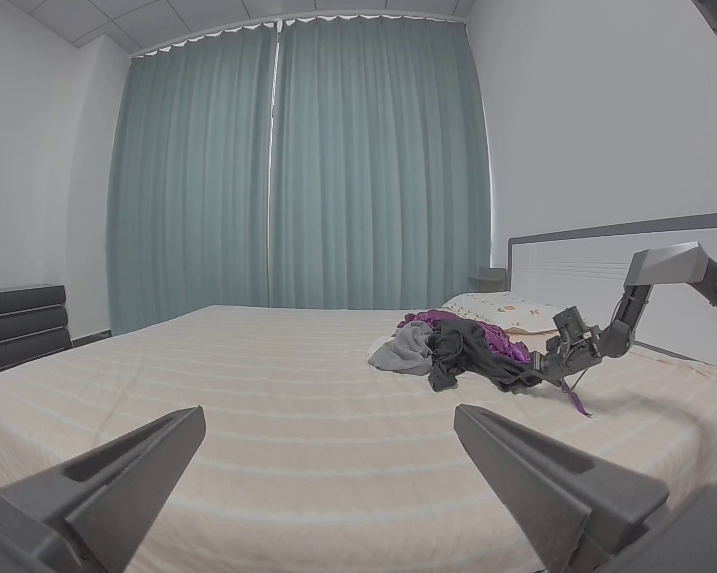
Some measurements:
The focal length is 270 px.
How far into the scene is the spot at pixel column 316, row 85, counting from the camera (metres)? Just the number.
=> 1.82
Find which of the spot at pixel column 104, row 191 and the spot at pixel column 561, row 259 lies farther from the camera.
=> spot at pixel column 104, row 191
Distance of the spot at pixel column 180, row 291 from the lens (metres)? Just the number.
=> 1.94
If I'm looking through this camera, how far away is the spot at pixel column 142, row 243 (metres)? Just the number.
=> 1.88
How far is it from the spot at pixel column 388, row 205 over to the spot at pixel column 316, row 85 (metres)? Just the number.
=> 1.14
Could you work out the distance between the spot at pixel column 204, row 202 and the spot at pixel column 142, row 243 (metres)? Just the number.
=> 0.70
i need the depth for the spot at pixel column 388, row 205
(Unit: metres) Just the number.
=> 1.94
